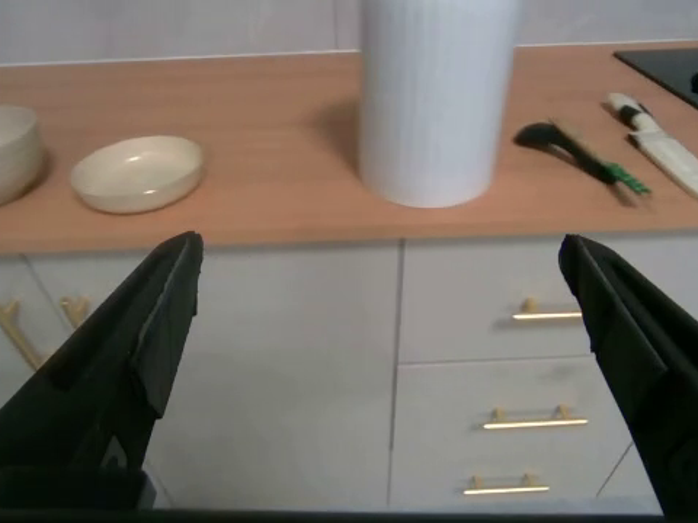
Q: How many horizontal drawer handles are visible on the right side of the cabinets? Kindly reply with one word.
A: Three
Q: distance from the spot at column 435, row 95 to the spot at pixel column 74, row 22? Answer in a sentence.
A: Between the spot at column 435, row 95 and the spot at pixel column 74, row 22, the distance is 79.8 centimetres.
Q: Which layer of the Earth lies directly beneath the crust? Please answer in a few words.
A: The mantle
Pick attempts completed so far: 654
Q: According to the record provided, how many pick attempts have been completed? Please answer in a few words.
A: 654 pick attempts
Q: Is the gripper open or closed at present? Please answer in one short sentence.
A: The gripper is open.
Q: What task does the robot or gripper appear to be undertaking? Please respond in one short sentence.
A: It appears to be approaching the kitchen counter, though the exact task is unclear.
